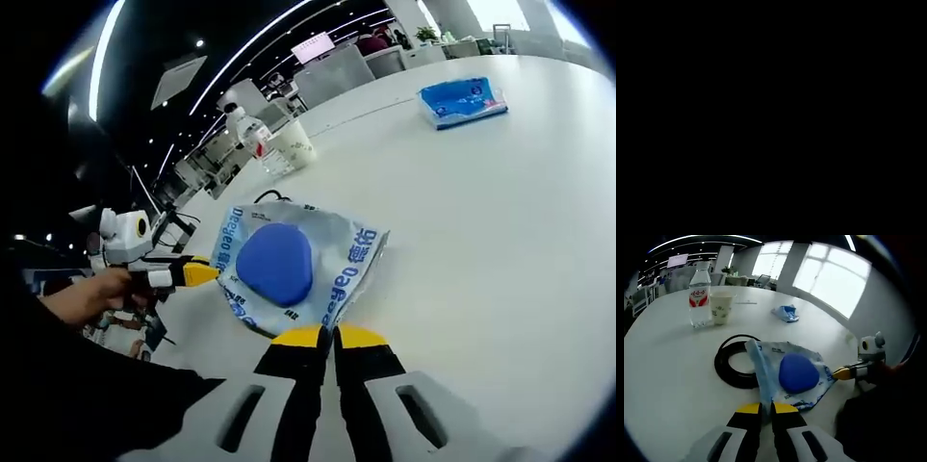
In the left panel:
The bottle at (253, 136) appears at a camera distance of 36 cm.
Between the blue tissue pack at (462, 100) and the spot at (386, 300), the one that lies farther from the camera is the blue tissue pack at (462, 100).
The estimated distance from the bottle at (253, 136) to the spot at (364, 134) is 22 cm.
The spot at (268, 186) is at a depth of 44 cm.
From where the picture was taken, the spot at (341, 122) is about 48 cm away.
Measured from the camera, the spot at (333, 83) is 94 cm away.
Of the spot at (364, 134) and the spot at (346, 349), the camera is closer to the spot at (346, 349).
